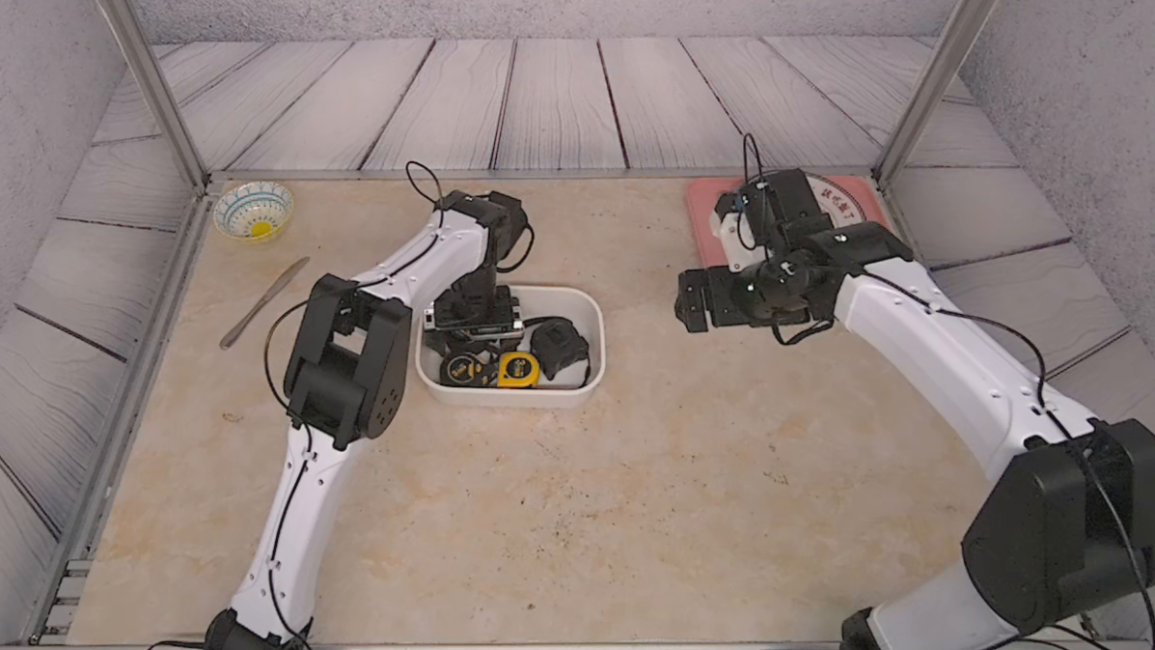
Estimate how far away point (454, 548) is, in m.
0.85
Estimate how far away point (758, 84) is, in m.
1.15
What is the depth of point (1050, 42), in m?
0.90
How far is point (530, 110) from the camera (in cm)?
118.6
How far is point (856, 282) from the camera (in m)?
0.58
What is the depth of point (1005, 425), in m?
0.46
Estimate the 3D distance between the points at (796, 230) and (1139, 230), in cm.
43.2
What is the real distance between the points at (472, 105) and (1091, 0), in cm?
80.4
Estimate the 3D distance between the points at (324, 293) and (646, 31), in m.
0.67
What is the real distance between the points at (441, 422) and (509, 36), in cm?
56.1
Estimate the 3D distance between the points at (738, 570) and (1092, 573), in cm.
43.3
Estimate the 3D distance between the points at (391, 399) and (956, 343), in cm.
44.8
